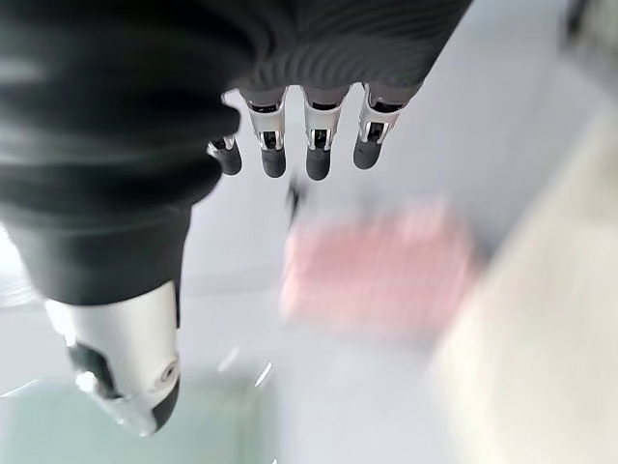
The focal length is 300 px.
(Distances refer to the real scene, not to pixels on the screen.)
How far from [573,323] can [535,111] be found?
32.34 inches

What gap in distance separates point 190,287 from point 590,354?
0.75 meters

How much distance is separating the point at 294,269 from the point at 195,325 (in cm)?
28.0

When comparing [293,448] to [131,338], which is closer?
[131,338]

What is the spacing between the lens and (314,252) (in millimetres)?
669

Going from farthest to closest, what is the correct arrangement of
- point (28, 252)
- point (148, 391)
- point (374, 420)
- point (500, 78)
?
point (500, 78) → point (374, 420) → point (148, 391) → point (28, 252)

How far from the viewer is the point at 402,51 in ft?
0.24

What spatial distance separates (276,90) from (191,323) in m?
0.70

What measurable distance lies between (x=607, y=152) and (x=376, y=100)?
0.644ft

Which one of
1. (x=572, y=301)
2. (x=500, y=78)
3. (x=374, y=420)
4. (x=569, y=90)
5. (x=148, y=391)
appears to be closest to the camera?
(x=148, y=391)

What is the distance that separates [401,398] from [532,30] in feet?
3.80

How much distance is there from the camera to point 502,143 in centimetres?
73.9

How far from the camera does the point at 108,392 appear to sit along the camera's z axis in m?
0.07

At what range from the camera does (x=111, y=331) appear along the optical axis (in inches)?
2.62

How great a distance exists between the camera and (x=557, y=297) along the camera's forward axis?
193 mm

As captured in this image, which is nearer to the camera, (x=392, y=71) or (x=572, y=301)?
(x=392, y=71)

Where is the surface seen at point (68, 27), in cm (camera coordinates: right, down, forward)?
(-3.2, -3.0, 4.2)

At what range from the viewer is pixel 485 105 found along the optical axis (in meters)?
0.82

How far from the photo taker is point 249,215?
85.2 cm

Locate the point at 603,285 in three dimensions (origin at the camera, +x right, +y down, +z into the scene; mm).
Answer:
(163, 21, 160)

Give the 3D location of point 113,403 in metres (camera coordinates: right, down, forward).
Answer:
(-0.046, 0.040, 0.078)

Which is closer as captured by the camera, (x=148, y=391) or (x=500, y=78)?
(x=148, y=391)

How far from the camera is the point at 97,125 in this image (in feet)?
0.16
